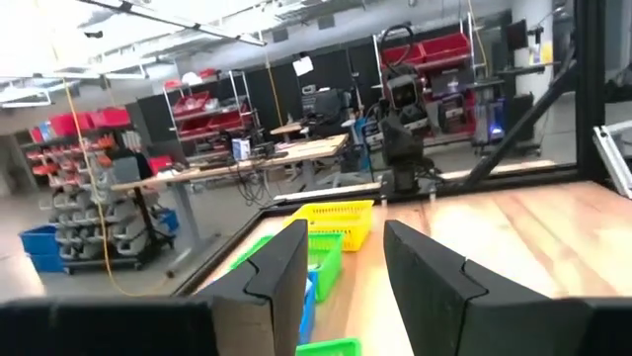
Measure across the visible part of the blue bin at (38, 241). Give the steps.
True span ≈ 25.9 cm
Edges: (38, 227), (38, 254)
Span in the image = 254 − 227 = 27 px
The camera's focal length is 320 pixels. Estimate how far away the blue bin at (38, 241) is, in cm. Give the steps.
Distance from the camera = focal length × true span ÷ span in the image = 320 × 25.9 ÷ 27 = 307.0 cm
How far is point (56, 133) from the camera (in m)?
2.61
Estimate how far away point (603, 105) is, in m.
0.60
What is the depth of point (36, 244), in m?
3.03
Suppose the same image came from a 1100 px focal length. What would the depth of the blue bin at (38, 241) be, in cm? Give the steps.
Distance from the camera = focal length × true span ÷ span in the image = 1100 × 25.9 ÷ 27 = 1055.2 cm
